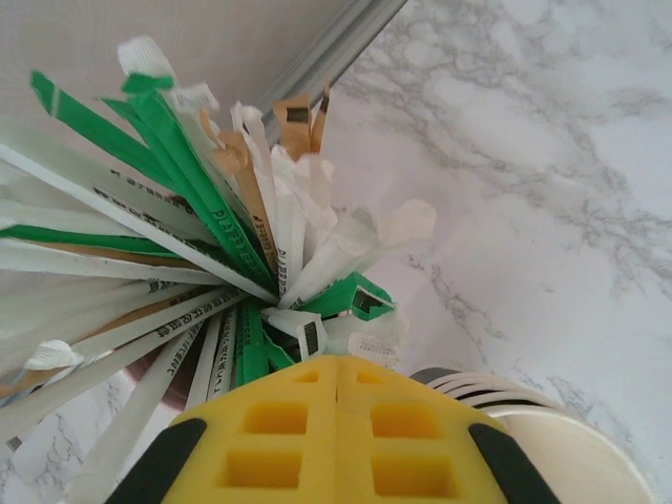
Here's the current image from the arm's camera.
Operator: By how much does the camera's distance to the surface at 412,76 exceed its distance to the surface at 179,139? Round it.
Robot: 9 in behind.
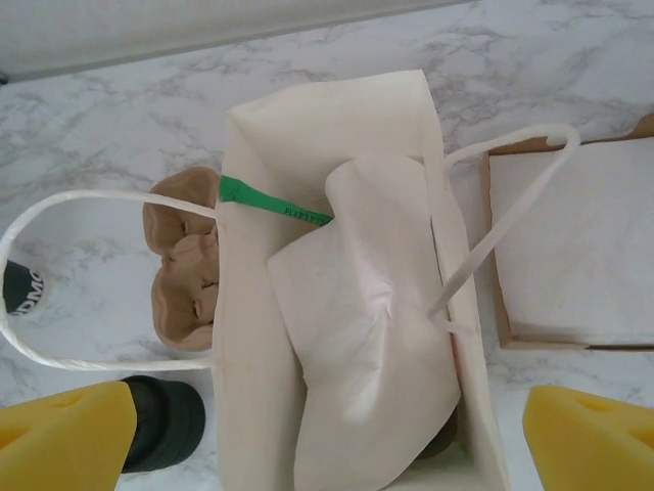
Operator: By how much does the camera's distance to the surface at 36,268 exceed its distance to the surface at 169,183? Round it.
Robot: 4 in behind.
